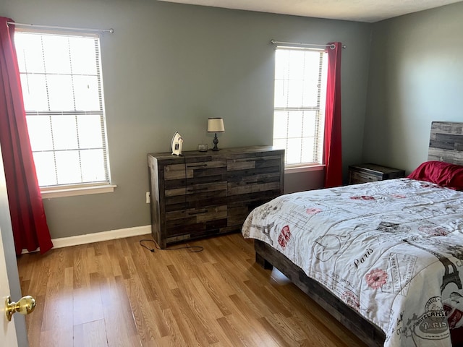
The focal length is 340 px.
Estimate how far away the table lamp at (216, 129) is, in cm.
369.3
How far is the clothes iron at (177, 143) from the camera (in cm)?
352.9
